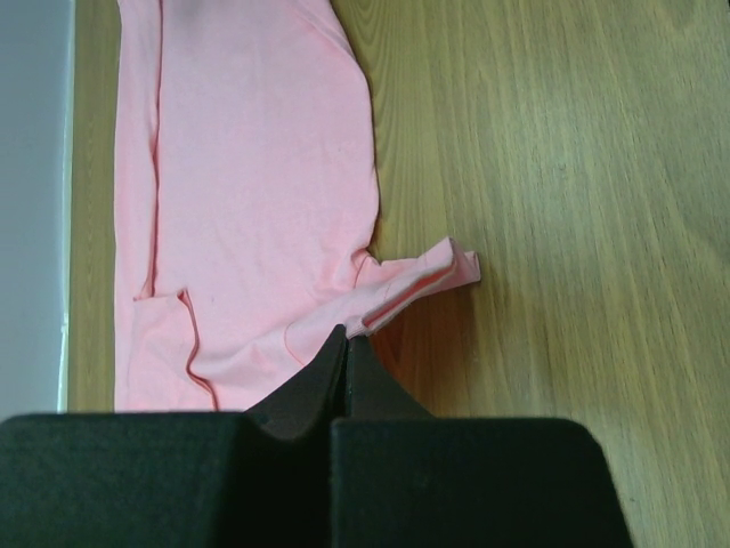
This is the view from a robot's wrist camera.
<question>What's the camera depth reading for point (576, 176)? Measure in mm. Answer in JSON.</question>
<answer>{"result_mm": 224}</answer>
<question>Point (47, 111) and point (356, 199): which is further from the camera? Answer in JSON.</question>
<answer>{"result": "point (47, 111)"}</answer>
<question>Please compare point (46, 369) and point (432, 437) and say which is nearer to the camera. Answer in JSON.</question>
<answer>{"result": "point (432, 437)"}</answer>
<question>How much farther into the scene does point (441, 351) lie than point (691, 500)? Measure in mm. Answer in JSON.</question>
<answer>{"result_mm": 74}</answer>
